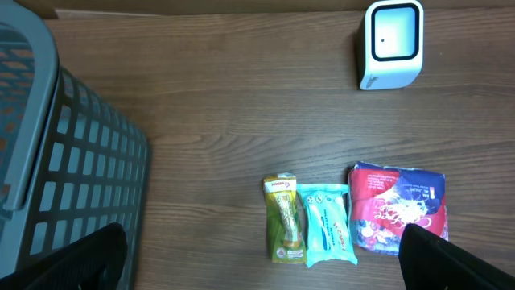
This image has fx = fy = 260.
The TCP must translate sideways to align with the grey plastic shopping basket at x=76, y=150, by 184 millimetres to the left.
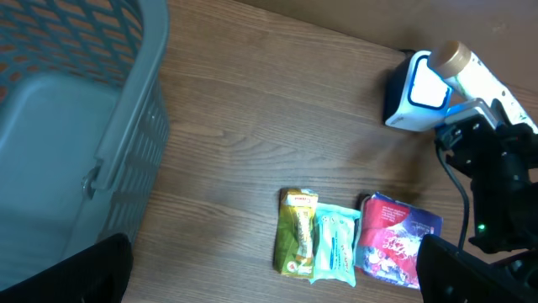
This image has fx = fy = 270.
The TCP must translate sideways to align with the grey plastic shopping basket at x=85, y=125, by 289 millimetres to the left.
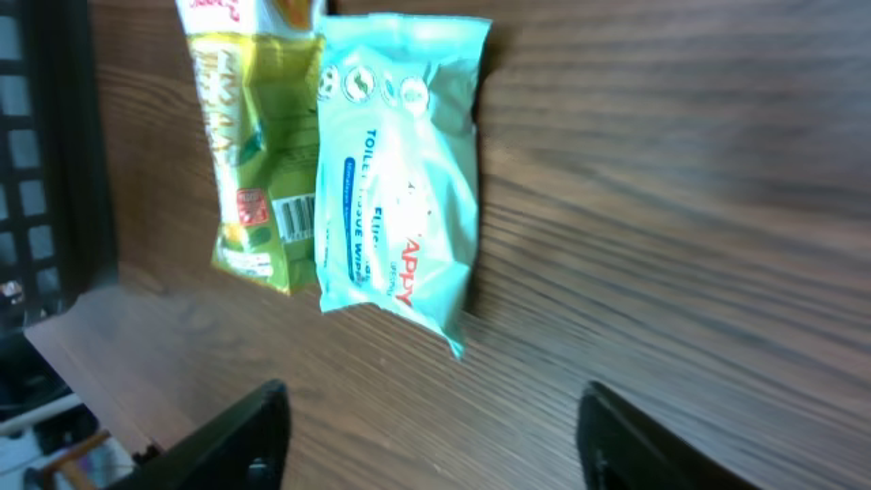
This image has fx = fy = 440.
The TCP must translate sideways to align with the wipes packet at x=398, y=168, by 12 millimetres to the left.
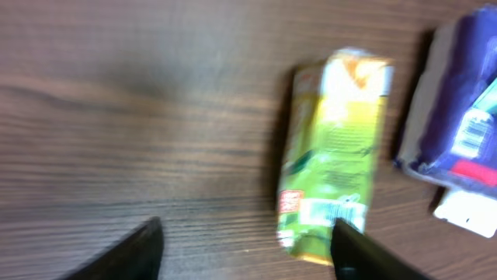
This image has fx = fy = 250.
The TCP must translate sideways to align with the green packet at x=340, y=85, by 52 millimetres to the right.
